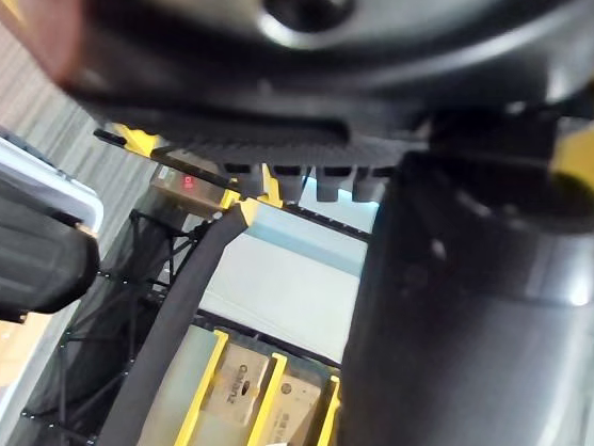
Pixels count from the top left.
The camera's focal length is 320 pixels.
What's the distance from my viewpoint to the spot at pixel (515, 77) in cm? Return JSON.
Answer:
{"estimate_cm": 4.6}
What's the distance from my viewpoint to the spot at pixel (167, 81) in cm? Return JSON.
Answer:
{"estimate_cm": 5.1}
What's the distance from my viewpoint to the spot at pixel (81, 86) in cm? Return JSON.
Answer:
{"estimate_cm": 5.3}
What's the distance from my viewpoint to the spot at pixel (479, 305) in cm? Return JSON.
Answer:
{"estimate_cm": 4.5}
